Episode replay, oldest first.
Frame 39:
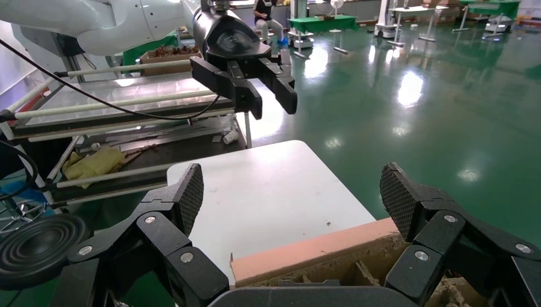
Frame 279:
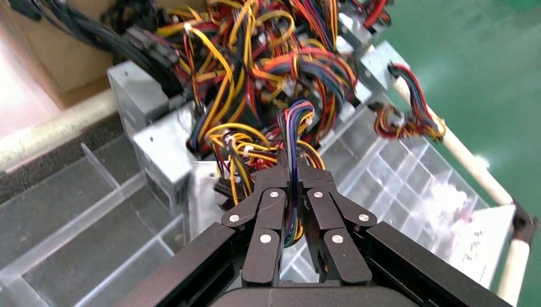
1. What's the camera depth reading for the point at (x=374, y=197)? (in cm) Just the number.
54.1
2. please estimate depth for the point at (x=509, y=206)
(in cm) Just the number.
53.5
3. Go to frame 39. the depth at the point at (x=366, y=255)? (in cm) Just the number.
44.4
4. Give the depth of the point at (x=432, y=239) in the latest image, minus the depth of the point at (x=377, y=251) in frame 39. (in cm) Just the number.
9.8
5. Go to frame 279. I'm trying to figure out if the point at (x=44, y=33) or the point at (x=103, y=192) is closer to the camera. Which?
point at (x=44, y=33)
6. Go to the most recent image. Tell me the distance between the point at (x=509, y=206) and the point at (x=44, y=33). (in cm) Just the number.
77.2
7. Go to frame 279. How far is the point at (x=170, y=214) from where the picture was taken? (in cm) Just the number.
39.9
